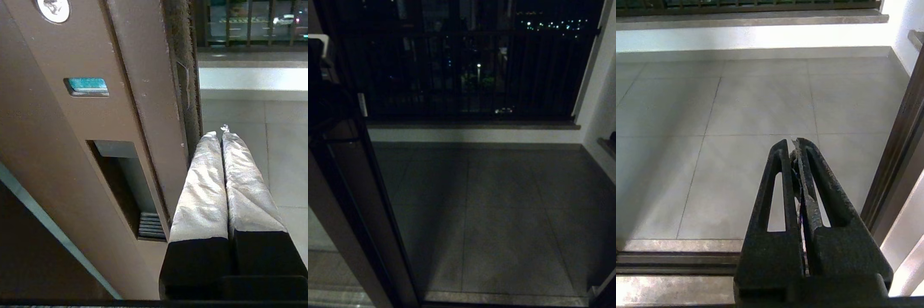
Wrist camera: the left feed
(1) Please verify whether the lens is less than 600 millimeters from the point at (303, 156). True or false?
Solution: False
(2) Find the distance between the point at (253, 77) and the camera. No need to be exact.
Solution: 171 centimeters
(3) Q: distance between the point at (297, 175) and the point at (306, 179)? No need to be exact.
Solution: 5 centimeters
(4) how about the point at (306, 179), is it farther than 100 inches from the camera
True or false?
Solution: False
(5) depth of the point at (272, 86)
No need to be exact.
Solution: 172 centimeters
